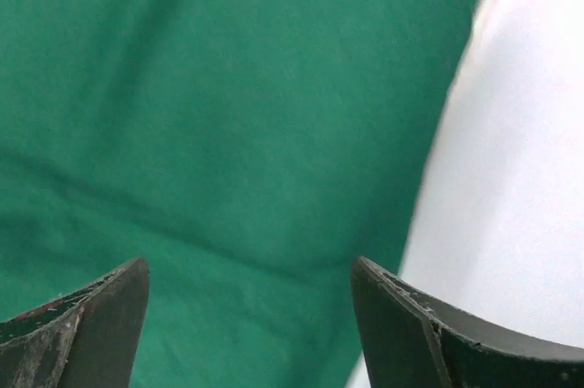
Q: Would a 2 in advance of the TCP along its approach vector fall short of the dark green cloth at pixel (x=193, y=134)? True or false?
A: true
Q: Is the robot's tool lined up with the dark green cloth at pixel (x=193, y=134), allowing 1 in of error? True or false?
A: false
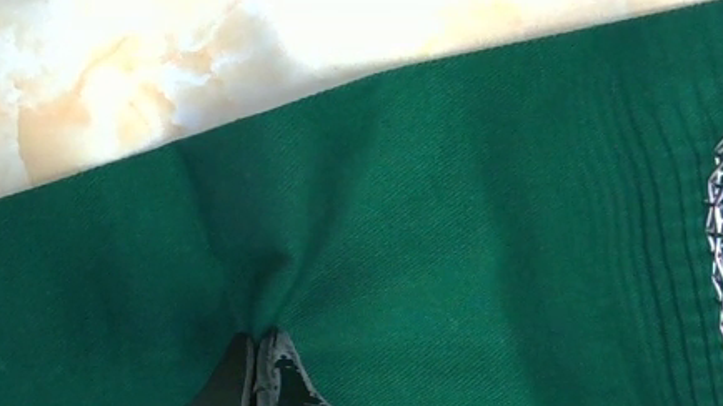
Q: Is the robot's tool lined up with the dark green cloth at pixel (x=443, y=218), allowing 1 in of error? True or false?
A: false
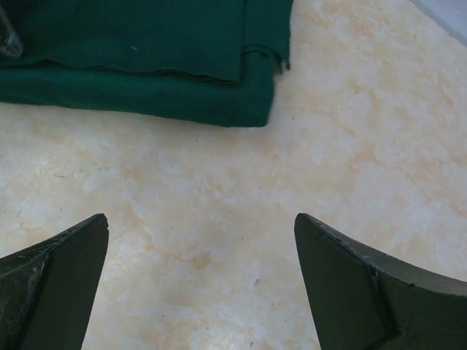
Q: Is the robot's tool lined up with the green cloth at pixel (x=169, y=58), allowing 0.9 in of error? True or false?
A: false
